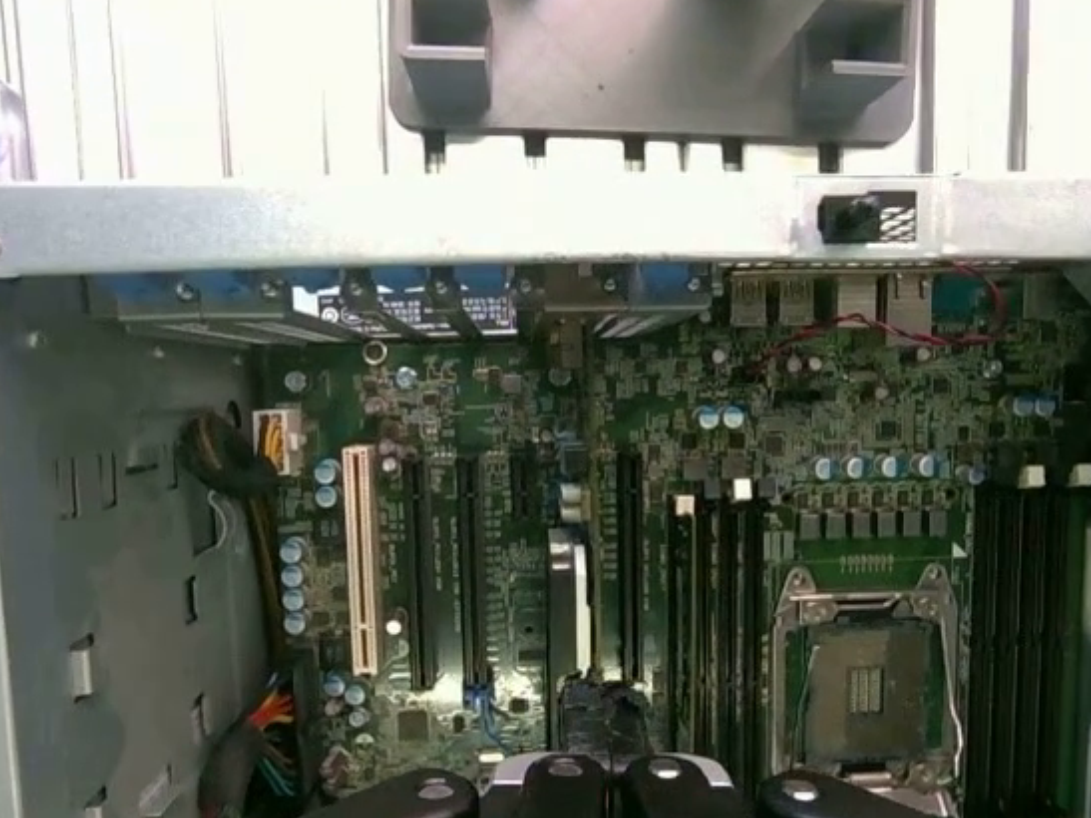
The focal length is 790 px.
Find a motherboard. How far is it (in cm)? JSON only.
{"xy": [705, 521], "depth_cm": 30.1}
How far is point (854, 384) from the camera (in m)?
0.306
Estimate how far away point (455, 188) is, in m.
0.147
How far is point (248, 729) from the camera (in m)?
0.255
